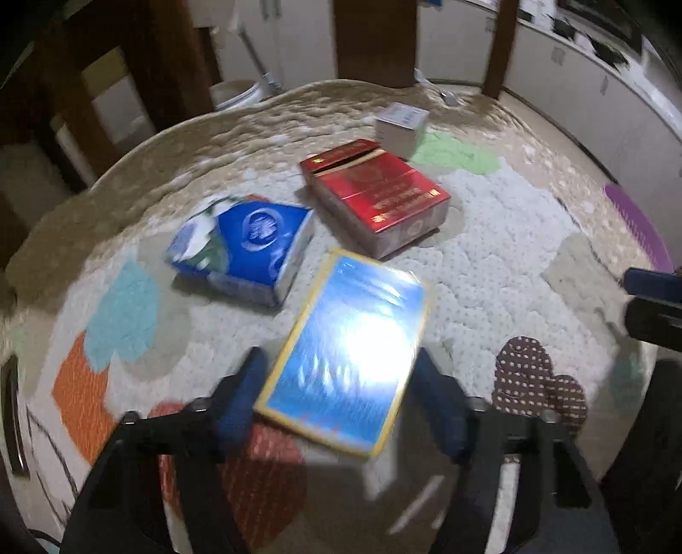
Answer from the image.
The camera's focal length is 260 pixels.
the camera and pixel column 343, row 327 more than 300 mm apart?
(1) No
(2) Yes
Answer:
(1)
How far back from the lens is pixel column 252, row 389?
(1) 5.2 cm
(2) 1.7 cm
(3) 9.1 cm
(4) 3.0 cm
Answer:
(3)
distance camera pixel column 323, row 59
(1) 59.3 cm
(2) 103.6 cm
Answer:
(2)
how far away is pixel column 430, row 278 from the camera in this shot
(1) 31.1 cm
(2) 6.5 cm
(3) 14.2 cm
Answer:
(3)
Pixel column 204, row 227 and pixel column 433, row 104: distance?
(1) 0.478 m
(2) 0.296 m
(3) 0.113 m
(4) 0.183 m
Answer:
(2)
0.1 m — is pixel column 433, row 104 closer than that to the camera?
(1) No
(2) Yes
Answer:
(1)
